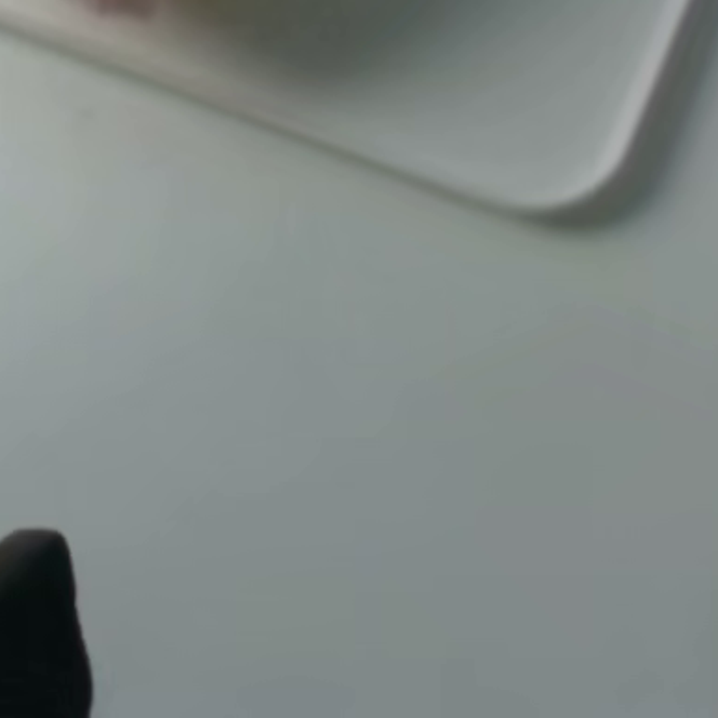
how far till the fingertips are even with the tray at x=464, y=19
(A) 872 mm
(B) 507 mm
(C) 294 mm
(C) 294 mm
What's the tool-frame vertical offset between the gripper's line and the tray? A rough figure will do.
Up 5 mm.
